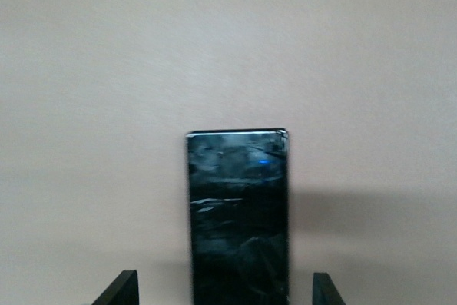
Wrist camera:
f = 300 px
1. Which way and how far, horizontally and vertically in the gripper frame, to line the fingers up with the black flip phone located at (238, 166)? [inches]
right by 0.2 in; up by 2.3 in
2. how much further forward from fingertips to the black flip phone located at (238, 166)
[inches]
2.1 in
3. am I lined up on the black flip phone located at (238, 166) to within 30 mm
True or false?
false
